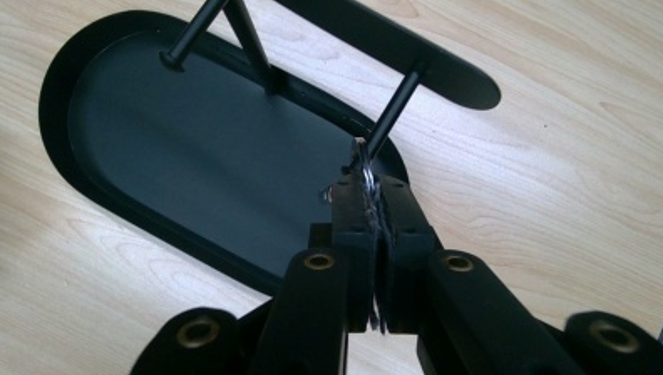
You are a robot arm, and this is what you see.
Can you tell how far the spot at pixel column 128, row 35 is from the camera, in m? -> That's 0.300 m.
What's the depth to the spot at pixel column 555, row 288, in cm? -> I'd say 29.4 cm.
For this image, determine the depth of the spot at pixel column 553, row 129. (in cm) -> Estimated at 30.4 cm.
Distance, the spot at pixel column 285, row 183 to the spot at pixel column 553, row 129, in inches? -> Just about 9.1 in.
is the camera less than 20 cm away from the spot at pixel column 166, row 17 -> No.
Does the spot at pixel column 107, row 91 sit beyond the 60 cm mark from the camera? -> No.
